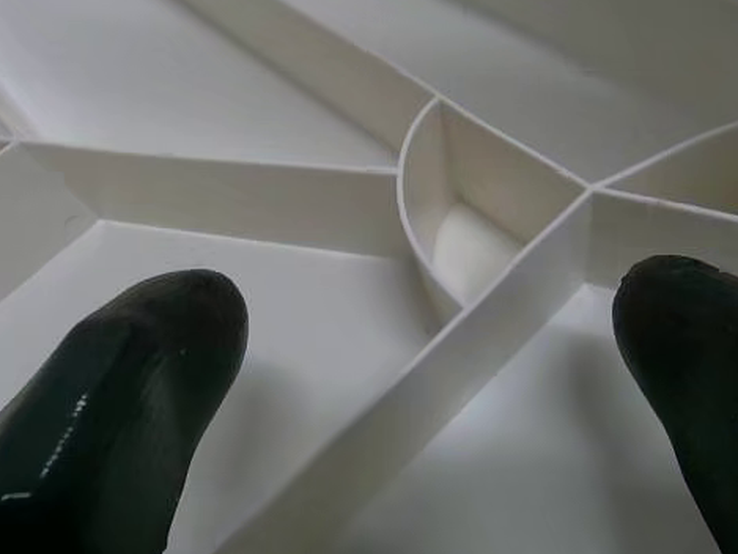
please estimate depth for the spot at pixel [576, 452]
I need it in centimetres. 11.1 centimetres
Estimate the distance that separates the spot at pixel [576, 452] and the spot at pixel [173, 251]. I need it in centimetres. 10.8 centimetres
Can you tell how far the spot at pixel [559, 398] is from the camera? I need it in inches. 4.6 inches
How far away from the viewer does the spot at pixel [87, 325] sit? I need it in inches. 2.9 inches
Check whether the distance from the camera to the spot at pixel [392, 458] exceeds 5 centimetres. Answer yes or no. yes
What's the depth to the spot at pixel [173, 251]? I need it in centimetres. 16.5 centimetres
